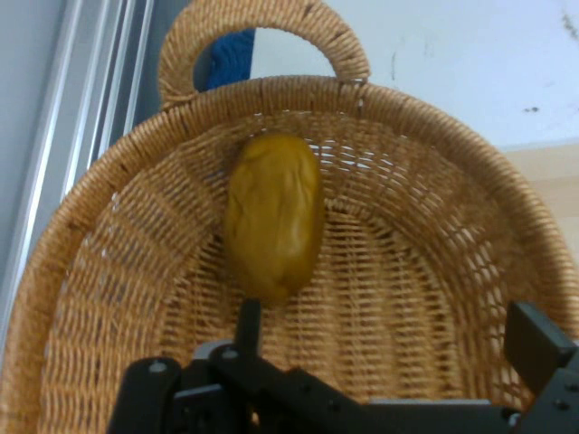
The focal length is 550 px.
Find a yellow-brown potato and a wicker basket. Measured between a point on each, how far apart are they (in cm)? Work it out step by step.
Yellow-brown potato: at (274, 214), depth ≈ 27.1 cm
Wicker basket: at (439, 235), depth ≈ 30.0 cm
Difference across the image ≈ 9.0 cm
Depth difference = 30.0 - 27.1 = 2.9 cm
Distance = sqrt(difference across the image^2 + depth difference^2) = sqrt(9.0^2 + 2.9^2) = 9.5 cm
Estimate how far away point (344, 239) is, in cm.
32.8
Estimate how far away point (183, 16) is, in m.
0.25
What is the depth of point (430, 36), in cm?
36.7
